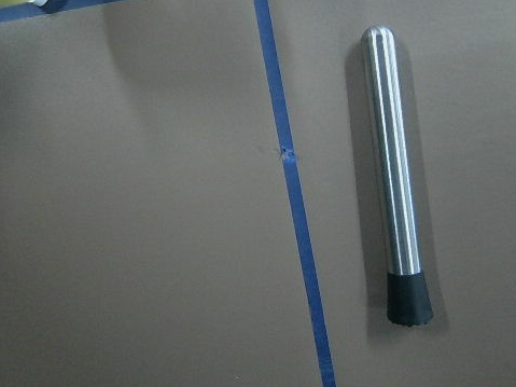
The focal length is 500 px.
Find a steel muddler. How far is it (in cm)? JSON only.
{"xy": [395, 187], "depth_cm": 35.0}
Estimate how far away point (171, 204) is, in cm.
36.6
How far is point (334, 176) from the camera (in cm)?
36.6
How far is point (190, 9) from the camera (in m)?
0.357
